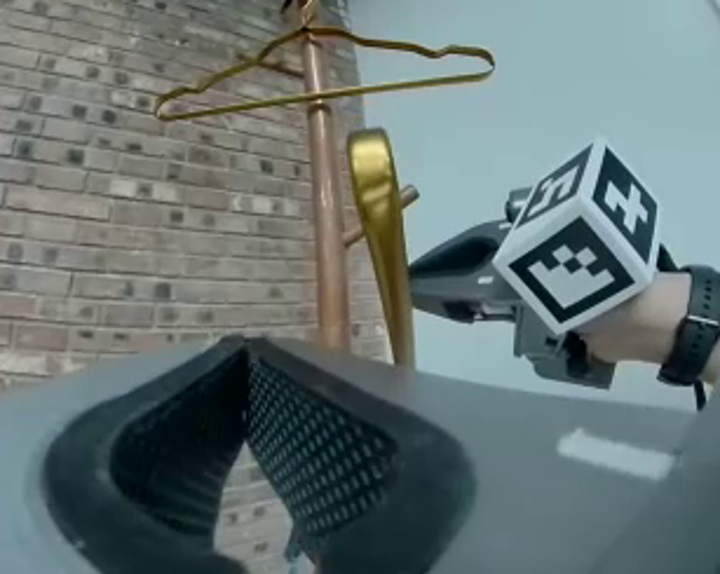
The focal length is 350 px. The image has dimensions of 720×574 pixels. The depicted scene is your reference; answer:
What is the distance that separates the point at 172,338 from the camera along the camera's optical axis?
73.8 centimetres

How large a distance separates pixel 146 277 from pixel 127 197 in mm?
189

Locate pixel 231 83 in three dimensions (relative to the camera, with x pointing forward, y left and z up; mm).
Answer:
(834, 342, 569)

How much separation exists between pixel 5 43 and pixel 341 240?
0.912m

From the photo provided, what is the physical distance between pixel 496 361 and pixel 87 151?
110.2 centimetres

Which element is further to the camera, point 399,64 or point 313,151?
point 399,64

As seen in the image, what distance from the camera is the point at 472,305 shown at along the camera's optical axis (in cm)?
27.8

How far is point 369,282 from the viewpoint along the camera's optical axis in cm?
115.6

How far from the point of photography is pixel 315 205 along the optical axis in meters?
0.354

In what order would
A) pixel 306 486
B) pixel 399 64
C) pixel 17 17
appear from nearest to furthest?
1. pixel 306 486
2. pixel 17 17
3. pixel 399 64

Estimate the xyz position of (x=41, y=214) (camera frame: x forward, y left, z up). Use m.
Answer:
(0.524, 0.642, 0.107)

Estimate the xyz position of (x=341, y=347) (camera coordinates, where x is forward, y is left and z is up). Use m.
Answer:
(0.350, 0.016, -0.057)

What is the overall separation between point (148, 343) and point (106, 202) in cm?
33.1

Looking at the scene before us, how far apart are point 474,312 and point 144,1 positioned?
109.0 centimetres

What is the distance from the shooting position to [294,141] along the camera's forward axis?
0.979m

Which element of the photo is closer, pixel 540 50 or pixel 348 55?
pixel 540 50

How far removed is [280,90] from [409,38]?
1.591 ft

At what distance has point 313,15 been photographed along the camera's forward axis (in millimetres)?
346

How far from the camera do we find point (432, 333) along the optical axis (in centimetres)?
107.5

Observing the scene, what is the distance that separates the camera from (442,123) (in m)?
0.988

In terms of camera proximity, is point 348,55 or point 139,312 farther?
point 348,55

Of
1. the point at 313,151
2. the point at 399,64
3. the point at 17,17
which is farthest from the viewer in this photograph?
the point at 399,64

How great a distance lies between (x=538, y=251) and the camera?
7.87 inches
